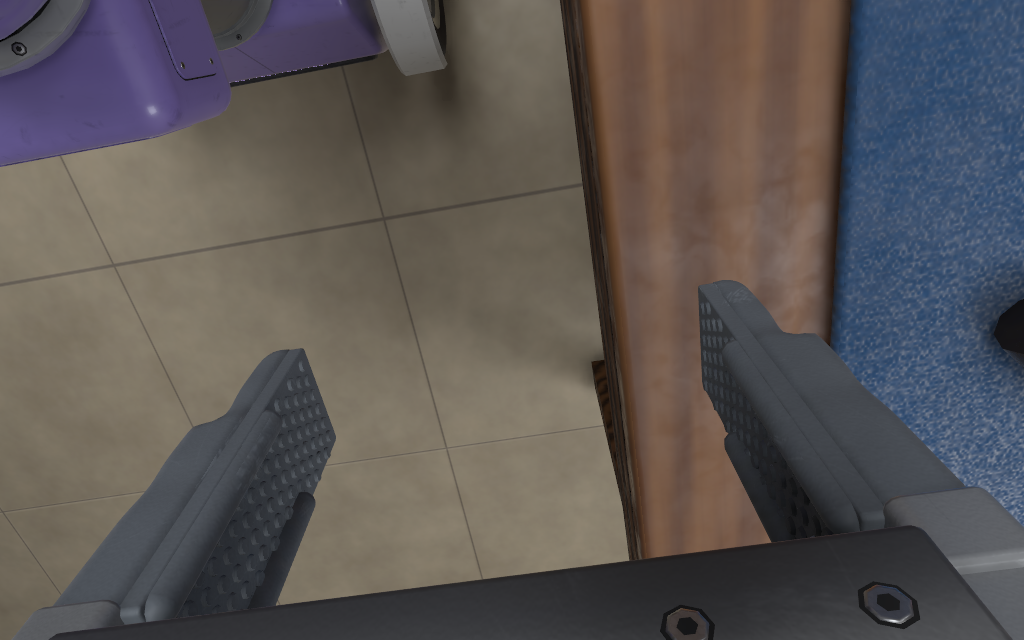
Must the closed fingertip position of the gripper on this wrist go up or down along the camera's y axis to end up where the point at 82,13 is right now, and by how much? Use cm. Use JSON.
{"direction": "up", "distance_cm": 15.7}

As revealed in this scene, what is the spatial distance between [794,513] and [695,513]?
554 millimetres

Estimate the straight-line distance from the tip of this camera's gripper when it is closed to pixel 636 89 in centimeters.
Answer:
34.6

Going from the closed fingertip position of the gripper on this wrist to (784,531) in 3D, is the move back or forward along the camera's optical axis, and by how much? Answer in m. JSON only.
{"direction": "back", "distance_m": 0.049}

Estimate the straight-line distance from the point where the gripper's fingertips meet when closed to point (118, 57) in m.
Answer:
0.285

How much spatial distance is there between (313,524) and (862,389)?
1746 millimetres

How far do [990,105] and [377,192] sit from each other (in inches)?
40.70

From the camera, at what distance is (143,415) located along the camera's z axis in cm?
149.5

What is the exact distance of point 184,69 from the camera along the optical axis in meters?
0.338

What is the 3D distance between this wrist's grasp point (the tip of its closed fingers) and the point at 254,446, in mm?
61

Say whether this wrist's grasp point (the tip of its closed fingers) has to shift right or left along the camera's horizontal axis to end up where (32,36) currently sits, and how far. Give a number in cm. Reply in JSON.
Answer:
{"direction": "left", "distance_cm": 22.0}

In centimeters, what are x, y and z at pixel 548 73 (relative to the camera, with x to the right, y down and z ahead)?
(6.9, -46.4, 115.9)

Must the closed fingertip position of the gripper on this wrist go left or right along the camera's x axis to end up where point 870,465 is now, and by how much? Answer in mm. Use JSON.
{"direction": "right", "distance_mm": 49}

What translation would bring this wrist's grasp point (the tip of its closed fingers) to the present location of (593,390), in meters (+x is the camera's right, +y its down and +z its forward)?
(0.196, 0.157, 1.316)

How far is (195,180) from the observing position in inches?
49.01

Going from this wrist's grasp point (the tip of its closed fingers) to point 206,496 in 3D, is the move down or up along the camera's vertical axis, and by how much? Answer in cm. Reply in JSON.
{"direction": "down", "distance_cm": 1.8}

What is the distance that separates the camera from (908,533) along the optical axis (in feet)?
0.201

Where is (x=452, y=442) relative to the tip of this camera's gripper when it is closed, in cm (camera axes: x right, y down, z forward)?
(-14.7, 29.4, 138.1)

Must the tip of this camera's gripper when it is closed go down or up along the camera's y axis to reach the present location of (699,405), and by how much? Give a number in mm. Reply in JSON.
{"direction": "down", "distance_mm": 66}

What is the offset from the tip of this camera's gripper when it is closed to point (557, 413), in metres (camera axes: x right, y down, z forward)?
(0.112, 0.216, 1.344)
